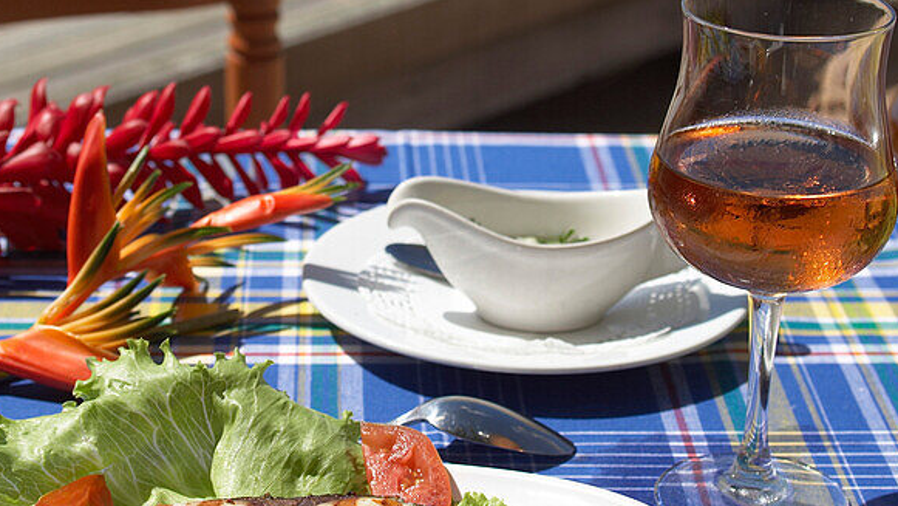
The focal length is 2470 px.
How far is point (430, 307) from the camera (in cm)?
90.4
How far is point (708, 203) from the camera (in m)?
0.76
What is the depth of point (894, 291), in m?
0.95
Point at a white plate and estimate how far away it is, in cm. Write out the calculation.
Pixel: (470, 341)
Endpoints: (305, 287), (730, 330)
Apparent size = sqrt((730 - 305)^2 + (330 - 287)^2) = 427 px
Actual size: about 15.5 cm
Depth = focal length * actual size / apparent size = 2470 * 15.5 / 427 = 89.7 cm
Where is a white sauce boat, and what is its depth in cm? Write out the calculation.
Pixel: (524, 265)
Endpoints: (388, 223), (677, 271)
Apparent size = sqrt((677 - 388)^2 + (271 - 223)^2) = 293 px
Actual size: about 10.5 cm
Depth = focal length * actual size / apparent size = 2470 * 10.5 / 293 = 88.5 cm
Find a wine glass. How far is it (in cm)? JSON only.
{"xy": [772, 209], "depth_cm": 75.5}
